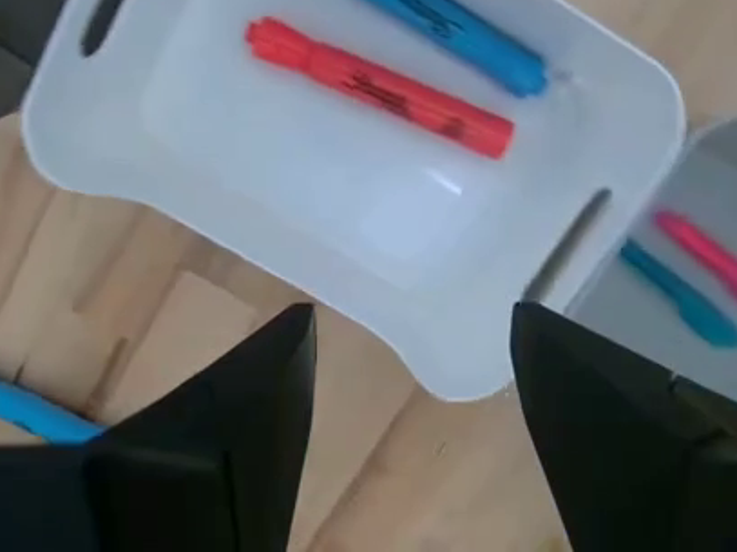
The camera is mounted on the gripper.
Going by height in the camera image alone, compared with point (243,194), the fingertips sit lower.
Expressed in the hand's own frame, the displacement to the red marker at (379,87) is 0.5 centimeters to the left, 2.8 centimeters up and 15.8 centimeters forward.
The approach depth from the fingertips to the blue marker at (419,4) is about 16.0 centimeters.
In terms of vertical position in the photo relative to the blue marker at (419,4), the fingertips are further down.
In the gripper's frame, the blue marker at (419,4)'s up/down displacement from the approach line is 6.1 centimeters up.
